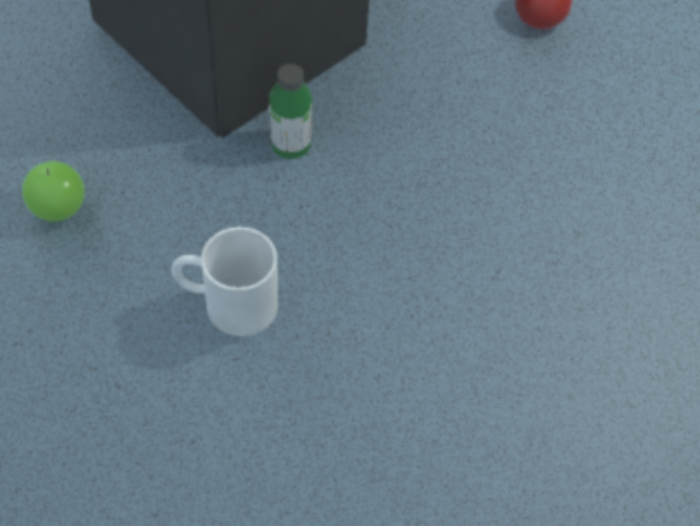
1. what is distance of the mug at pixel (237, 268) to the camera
1.37 metres
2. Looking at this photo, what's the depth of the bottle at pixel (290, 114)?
1.41 metres
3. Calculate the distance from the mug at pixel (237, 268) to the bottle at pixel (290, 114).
0.19 metres
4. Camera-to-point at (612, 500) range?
1.25 metres
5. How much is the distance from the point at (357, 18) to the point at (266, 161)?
0.22 metres
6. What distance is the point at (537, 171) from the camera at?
1.49 metres
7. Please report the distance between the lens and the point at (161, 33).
1.44 metres
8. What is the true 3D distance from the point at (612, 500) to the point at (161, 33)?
0.75 metres
